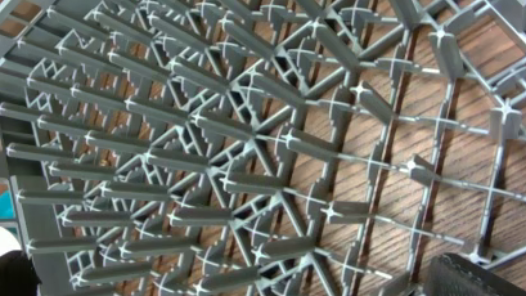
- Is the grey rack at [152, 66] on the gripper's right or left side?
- Left
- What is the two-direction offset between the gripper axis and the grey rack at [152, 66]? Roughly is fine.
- Left by 81 mm / down by 54 mm
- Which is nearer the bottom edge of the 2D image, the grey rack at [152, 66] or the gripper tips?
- The gripper tips
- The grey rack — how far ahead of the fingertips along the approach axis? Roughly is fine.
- 336 mm
